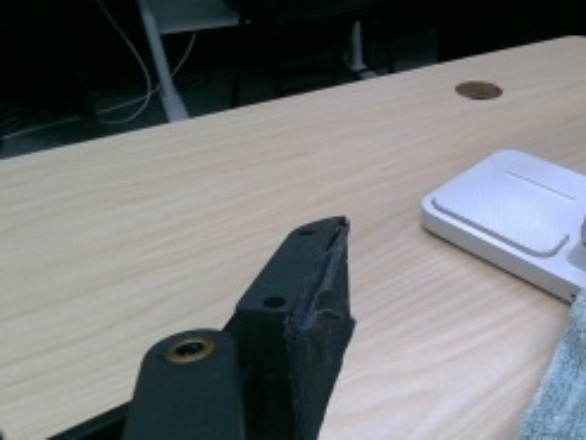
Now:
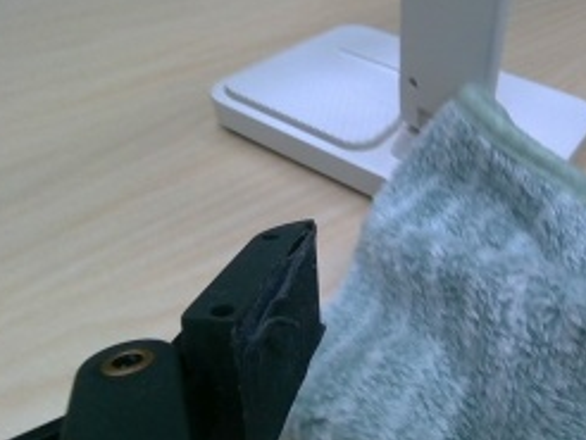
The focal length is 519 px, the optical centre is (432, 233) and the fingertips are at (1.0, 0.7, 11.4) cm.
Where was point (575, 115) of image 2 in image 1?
out of view
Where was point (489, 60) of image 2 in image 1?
out of view
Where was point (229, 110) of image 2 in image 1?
[436, 219]
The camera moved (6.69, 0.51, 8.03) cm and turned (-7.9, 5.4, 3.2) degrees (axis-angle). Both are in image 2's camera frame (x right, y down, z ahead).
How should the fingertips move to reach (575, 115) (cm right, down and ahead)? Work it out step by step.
Same point in image 1: out of view, so can't triangulate
Depth: about 26.3 cm
Right of the camera = (x - centre x) * depth / focal length = (575 - 432) * 26.3 / 519 = 7.2 cm
Down from the camera = (y - centre y) * depth / focal length = (115 - 233) * 26.3 / 519 = -6.0 cm
Offset = (right, down, depth) - fingertips = (7.2, -6.0, 26.3) - (1.0, 0.7, 11.4) = (6.2, -6.7, 14.9) cm
Would closing now pinch that exact spot? no
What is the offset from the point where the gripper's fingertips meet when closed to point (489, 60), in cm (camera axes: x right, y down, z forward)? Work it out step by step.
Same point in image 1: out of view, so can't triangulate
Depth: about 17.3 cm
Right of the camera = (x - centre x) * depth / focal length = (489 - 432) * 17.3 / 519 = 1.9 cm
Down from the camera = (y - centre y) * depth / focal length = (60 - 233) * 17.3 / 519 = -5.8 cm
Offset = (right, down, depth) - fingertips = (1.9, -5.8, 17.3) - (1.0, 0.7, 11.4) = (0.9, -6.5, 5.9) cm
Would closing now pinch that exact spot? no
